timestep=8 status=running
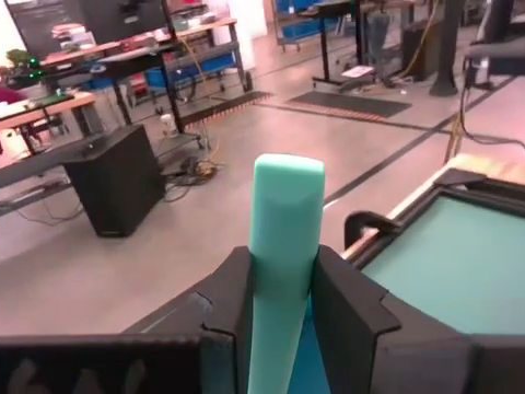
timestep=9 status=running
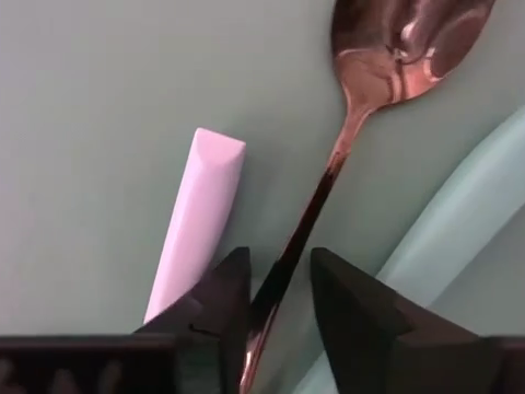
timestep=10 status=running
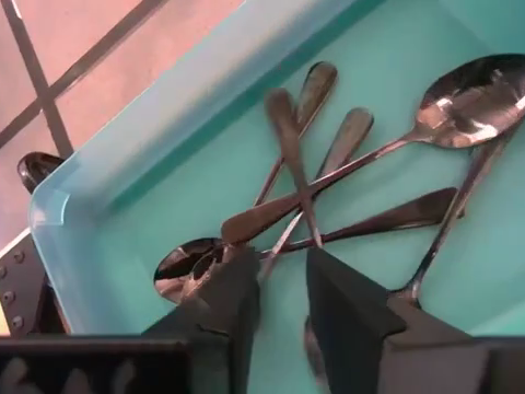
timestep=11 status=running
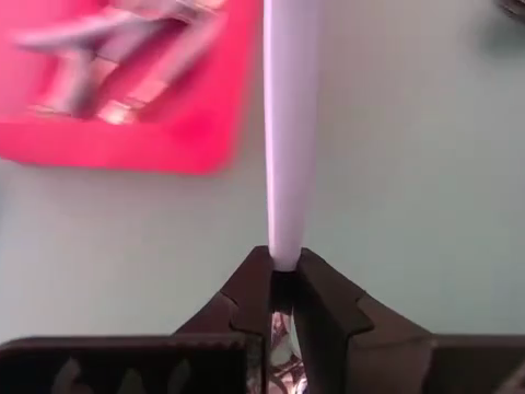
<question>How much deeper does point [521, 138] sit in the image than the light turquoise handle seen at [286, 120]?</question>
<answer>0.10 m</answer>
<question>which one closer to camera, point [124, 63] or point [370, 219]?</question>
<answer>point [370, 219]</answer>
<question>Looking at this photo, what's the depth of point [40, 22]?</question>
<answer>0.26 m</answer>
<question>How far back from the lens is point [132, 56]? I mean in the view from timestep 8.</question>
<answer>2.79 m</answer>
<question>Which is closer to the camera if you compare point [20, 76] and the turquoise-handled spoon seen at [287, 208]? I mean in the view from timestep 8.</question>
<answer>the turquoise-handled spoon seen at [287, 208]</answer>
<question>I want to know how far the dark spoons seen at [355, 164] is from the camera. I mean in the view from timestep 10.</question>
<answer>0.20 m</answer>
